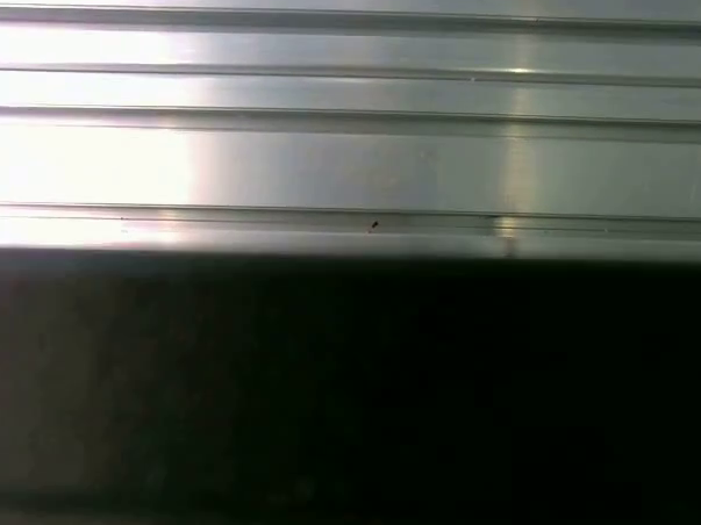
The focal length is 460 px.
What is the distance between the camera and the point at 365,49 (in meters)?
0.178

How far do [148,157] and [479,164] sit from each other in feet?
0.438

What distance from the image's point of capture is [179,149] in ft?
0.605

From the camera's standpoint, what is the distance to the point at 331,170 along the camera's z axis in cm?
18.6

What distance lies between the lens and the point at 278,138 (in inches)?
7.29

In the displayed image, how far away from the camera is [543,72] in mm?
182

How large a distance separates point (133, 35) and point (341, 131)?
8.9cm

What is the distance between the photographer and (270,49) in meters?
0.178

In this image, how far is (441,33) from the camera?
17.7 cm

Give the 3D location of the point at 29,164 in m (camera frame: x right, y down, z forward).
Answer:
(-0.129, -0.040, 0.182)

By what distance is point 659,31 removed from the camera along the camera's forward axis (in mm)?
176

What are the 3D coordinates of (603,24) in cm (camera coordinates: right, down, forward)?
(9.7, -9.1, 17.6)

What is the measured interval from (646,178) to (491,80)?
7.4 cm

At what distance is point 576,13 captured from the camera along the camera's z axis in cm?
17.5

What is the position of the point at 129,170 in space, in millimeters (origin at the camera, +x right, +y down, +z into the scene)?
(-89, -37, 183)

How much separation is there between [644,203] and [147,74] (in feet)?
0.670

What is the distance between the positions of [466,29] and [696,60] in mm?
91

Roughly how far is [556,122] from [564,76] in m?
0.018
